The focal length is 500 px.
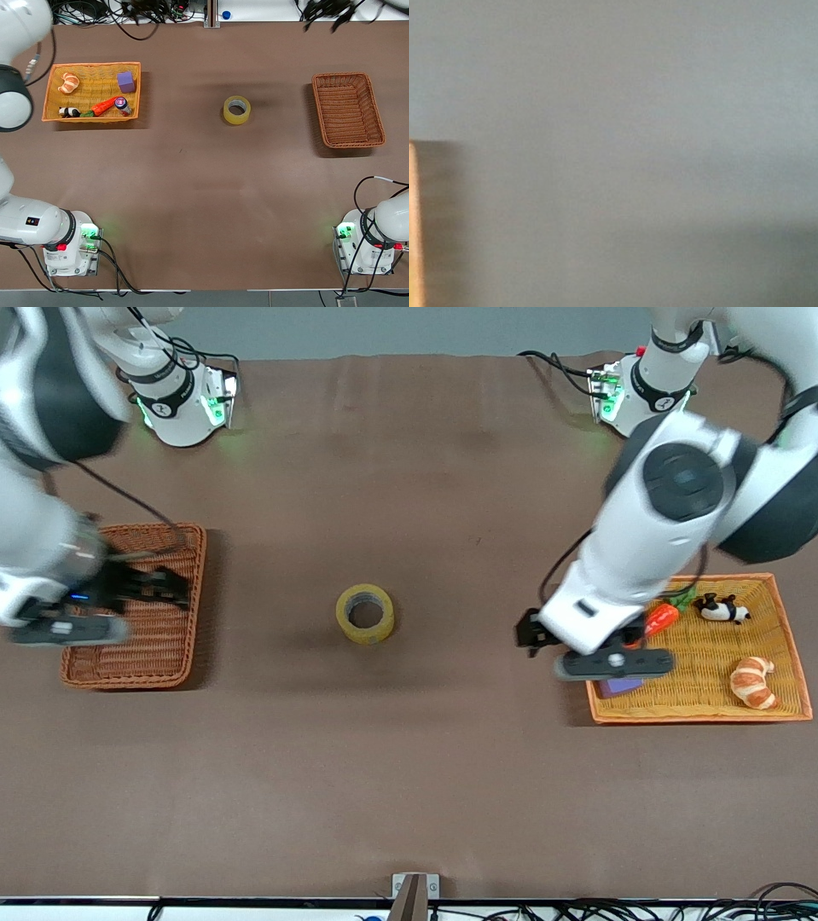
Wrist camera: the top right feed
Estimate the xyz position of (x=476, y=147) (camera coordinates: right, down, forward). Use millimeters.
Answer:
(-129, -6, 457)

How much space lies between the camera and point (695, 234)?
489 mm

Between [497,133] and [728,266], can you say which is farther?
[728,266]

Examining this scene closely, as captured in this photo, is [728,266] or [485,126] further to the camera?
[728,266]

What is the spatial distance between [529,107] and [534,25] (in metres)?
0.077

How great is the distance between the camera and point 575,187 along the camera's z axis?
0.471m

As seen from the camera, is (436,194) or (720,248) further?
(720,248)

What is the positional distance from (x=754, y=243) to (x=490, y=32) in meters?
0.322

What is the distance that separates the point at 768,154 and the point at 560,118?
0.203 m

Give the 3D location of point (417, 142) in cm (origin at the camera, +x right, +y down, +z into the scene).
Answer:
(-18.3, -1.1, 44.9)

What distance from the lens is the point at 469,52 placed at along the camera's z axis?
45.4 cm

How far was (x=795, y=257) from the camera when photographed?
1.651 ft

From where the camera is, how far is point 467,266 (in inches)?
18.06

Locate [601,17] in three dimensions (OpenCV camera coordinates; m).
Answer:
(-0.012, -0.128, 0.470)

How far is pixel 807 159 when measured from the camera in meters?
0.502

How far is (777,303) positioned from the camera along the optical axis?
0.502m

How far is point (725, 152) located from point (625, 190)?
10.3 cm

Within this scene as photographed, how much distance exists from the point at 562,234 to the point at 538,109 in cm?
12.0

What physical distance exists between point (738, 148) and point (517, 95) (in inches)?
8.54

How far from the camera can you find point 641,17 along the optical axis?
0.475m

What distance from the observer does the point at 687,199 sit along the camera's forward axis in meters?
0.487
